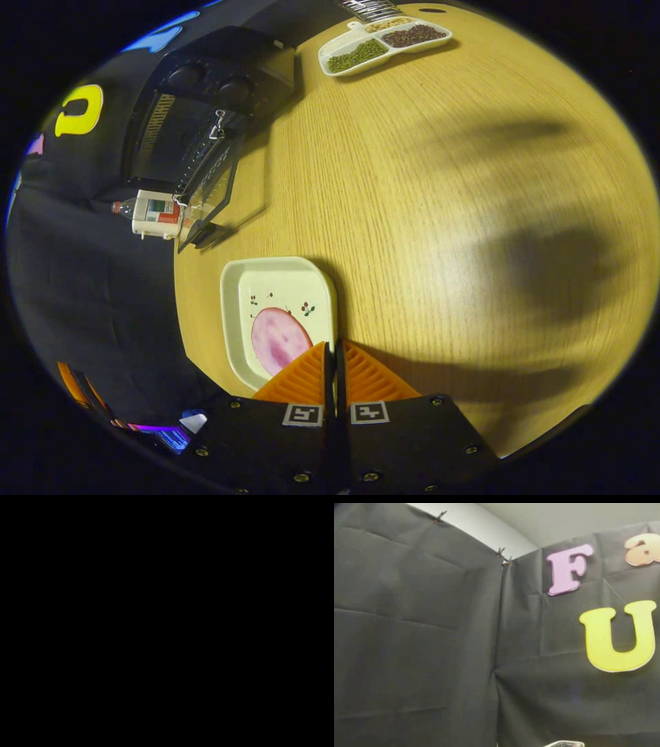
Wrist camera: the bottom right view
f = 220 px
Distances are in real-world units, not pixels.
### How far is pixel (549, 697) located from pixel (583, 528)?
2.659 metres.

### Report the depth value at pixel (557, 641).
1.019 metres.

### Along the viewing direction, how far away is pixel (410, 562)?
1.115 metres.

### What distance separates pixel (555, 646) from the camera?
1.010 metres.

